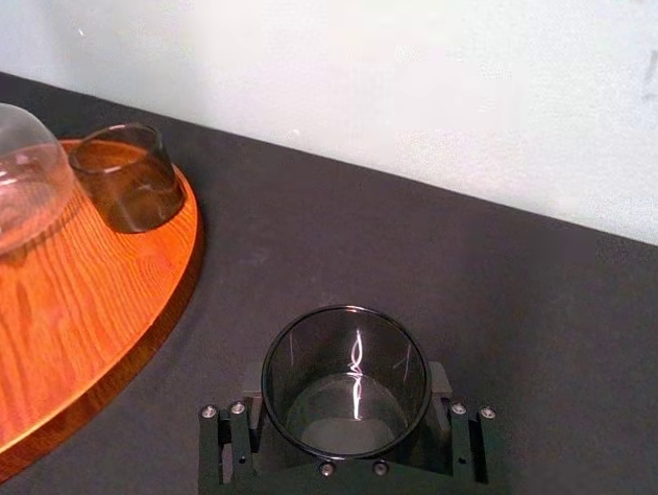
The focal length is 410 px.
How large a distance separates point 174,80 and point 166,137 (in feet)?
0.21

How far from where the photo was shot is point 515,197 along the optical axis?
32.3 cm

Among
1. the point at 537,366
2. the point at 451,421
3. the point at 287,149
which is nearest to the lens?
the point at 451,421

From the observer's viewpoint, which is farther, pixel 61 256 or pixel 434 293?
pixel 61 256

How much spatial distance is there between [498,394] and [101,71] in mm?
556

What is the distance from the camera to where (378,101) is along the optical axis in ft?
1.10

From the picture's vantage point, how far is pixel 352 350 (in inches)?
7.53

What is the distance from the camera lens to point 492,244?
28.8 cm

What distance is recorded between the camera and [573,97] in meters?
0.26

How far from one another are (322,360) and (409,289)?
0.310ft

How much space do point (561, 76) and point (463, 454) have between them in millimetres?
237

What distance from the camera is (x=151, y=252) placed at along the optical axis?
301 mm

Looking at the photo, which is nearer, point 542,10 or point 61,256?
point 542,10

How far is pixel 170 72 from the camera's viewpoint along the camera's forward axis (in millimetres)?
443

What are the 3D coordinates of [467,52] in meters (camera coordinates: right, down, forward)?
(0.094, -0.132, 0.277)

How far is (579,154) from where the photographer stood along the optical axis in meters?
0.28

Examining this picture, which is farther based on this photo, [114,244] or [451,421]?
[114,244]

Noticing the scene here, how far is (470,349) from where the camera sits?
230 millimetres

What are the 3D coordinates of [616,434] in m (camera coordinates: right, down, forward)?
(0.136, 0.089, 0.191)

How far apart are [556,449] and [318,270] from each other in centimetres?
16.7

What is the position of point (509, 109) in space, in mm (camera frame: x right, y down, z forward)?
(126, -97, 286)

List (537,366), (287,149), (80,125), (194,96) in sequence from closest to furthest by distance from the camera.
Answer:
(537,366), (287,149), (194,96), (80,125)

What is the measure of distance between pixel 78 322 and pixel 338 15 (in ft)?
0.92
